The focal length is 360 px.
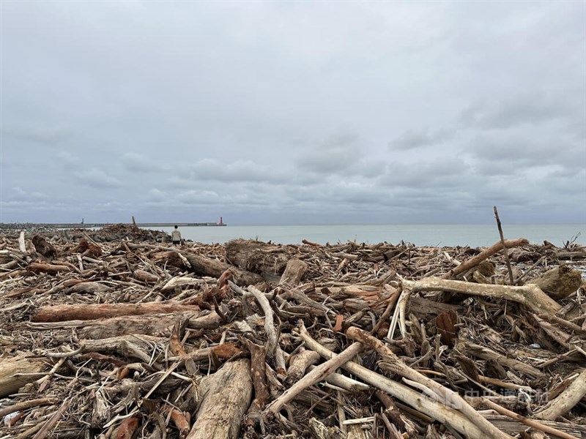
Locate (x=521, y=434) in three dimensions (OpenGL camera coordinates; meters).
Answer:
(1.65, -1.55, -2.59)

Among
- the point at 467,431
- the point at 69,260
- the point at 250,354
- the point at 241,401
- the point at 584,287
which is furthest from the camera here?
the point at 69,260

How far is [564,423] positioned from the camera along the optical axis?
2.70 metres

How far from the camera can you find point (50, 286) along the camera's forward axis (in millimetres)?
6695

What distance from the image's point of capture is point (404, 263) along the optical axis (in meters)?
8.15

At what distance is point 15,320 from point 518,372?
6.49 metres

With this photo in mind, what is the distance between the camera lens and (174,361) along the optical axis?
11.9ft

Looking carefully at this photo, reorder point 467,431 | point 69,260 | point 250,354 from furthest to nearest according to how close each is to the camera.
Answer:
1. point 69,260
2. point 250,354
3. point 467,431

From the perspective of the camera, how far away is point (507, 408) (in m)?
2.92

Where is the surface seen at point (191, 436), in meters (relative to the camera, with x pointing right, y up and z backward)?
(-0.76, -1.63, -2.68)

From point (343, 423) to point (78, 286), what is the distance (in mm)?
5729

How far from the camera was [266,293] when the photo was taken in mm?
5309

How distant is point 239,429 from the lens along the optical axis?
2871 millimetres

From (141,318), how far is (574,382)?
468 centimetres

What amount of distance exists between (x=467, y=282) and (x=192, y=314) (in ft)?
11.6

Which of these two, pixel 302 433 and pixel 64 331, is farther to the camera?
pixel 64 331

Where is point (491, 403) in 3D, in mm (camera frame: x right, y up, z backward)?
(1525, -1413, -2750)

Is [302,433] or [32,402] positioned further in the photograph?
[32,402]

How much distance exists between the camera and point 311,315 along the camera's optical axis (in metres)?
4.46

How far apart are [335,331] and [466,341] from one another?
4.53ft

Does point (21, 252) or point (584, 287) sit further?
point (21, 252)

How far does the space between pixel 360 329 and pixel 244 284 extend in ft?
12.2

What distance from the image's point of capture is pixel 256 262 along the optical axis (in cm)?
736
